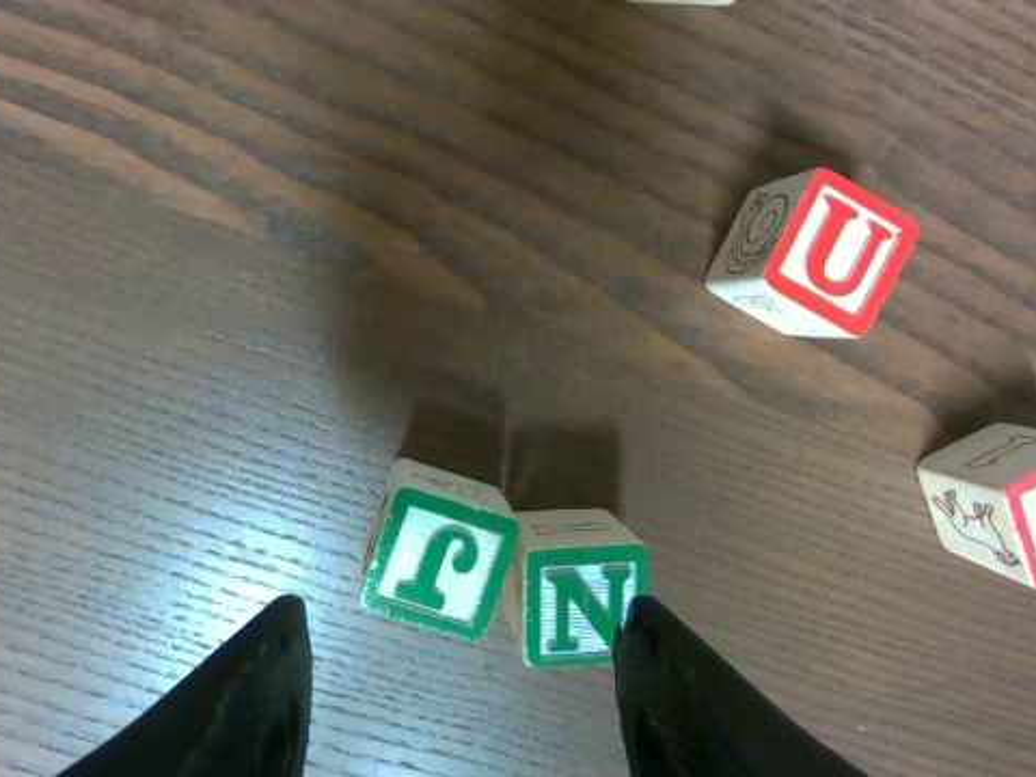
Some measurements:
Could a parallel gripper set to 5 centimeters close around the cube at <441, 547>? Answer in JSON. Answer: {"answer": true}
